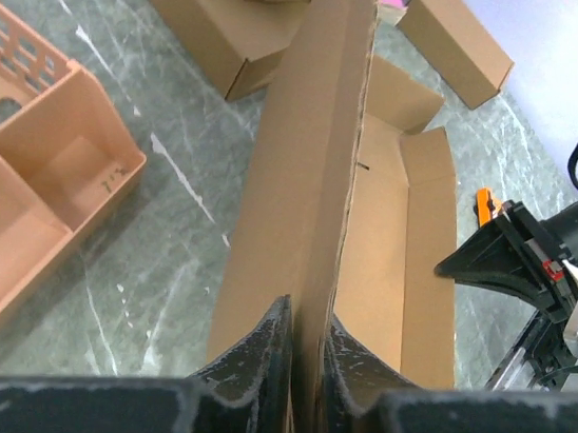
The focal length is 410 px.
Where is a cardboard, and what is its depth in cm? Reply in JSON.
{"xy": [446, 32], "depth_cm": 56.9}
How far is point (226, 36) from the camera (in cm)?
37.0
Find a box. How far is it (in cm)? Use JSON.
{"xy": [237, 39], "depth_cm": 37.5}
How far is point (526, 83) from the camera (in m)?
0.725
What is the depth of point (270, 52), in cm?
39.0
